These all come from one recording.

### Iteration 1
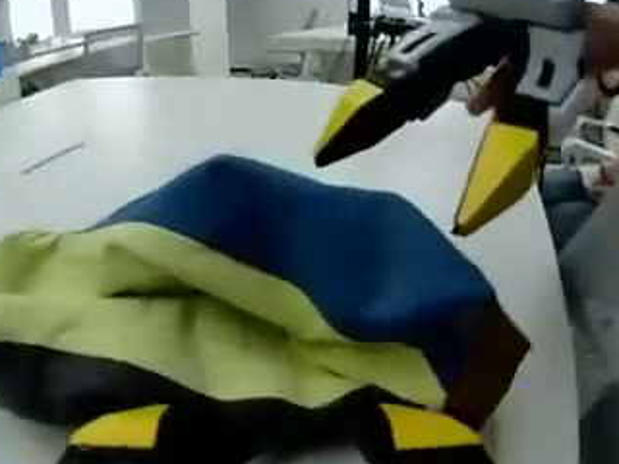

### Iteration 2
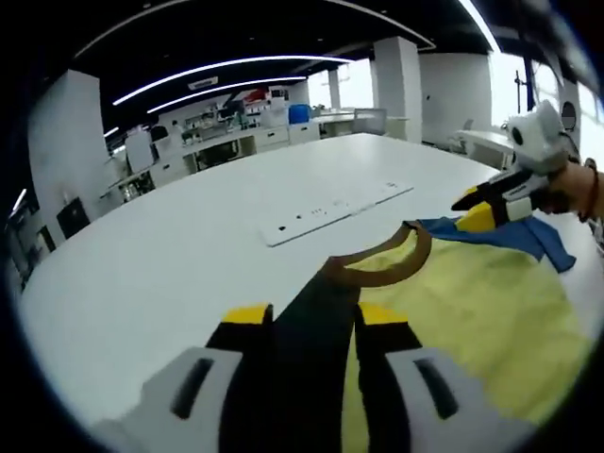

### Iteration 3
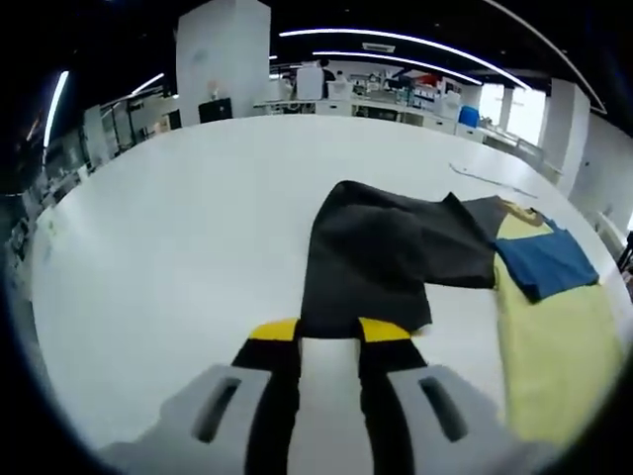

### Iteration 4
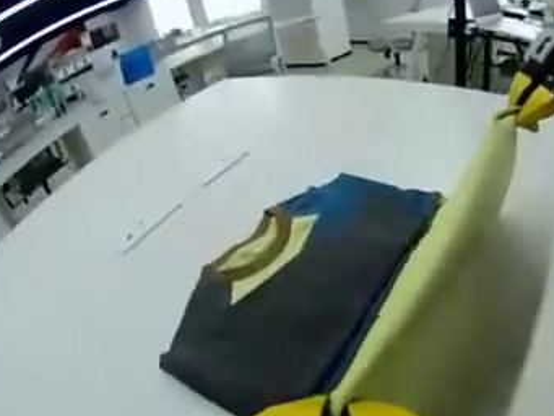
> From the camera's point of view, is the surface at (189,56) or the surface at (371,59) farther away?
The surface at (371,59) is the more distant one.
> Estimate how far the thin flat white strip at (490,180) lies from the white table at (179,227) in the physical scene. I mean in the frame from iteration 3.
About 577 millimetres apart.
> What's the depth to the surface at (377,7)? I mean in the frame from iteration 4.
It's about 4392 millimetres away.
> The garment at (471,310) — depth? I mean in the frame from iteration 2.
It's about 124 millimetres away.
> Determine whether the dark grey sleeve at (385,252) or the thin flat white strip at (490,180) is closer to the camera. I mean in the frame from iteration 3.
The closer one is the dark grey sleeve.
